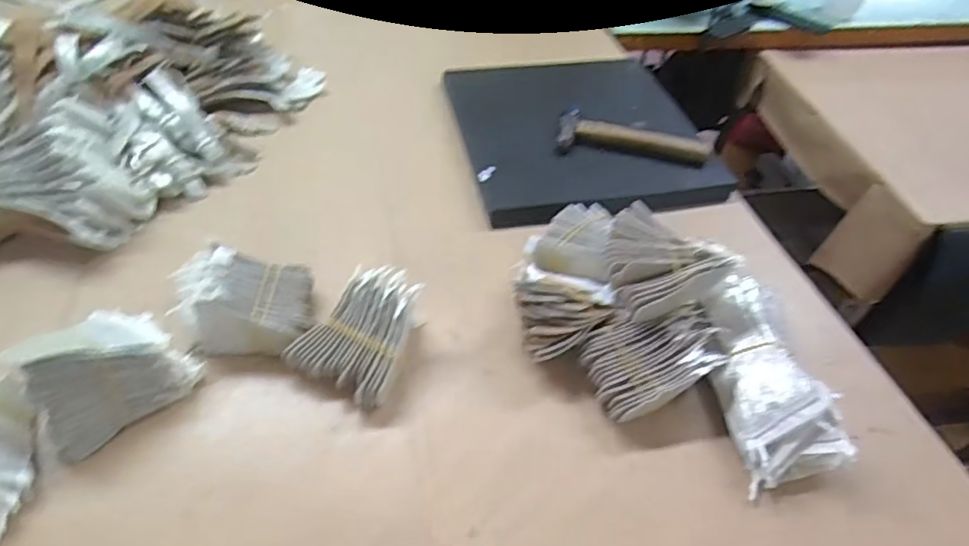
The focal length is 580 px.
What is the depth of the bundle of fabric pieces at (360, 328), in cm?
50.6
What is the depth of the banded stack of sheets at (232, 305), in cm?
51.9
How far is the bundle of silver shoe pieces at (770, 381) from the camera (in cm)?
51.1
